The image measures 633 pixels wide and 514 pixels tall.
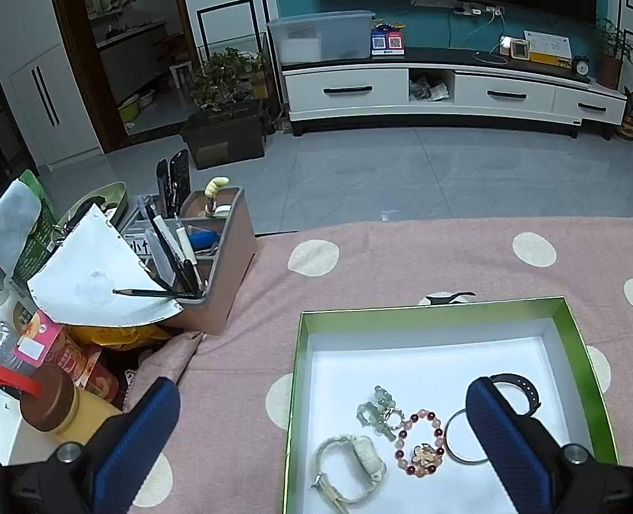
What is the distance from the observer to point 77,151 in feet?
7.131

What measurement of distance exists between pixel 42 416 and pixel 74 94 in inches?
100.23

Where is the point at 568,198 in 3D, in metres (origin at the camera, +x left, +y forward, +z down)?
(-1.087, 1.232, -0.273)

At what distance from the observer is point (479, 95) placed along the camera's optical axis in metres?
1.542

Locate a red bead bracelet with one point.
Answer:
[418,446]

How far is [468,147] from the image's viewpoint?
1561mm

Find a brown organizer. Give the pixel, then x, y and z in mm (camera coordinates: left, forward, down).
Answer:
(213, 254), at (126, 418, -4)

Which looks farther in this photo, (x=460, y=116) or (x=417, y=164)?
(x=460, y=116)

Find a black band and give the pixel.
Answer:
(524, 387)

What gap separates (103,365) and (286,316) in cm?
23.6

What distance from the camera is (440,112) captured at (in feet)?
5.382

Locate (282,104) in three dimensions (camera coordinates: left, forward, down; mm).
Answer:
(189, 1806, -841)

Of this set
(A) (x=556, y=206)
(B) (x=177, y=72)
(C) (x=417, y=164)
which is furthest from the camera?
(B) (x=177, y=72)

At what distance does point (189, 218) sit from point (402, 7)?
180.6cm

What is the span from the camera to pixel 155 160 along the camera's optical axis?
6.208ft

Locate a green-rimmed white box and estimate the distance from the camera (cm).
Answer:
[580,351], 26.0 cm

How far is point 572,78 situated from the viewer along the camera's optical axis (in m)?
1.381

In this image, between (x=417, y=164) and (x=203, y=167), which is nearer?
(x=417, y=164)

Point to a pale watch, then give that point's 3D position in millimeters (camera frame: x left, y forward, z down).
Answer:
[350, 469], at (-31, 278, 193)

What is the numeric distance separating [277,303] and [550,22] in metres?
2.248

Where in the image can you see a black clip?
(449,298)

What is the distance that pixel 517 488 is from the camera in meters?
0.062

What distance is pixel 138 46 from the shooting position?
2.574 meters
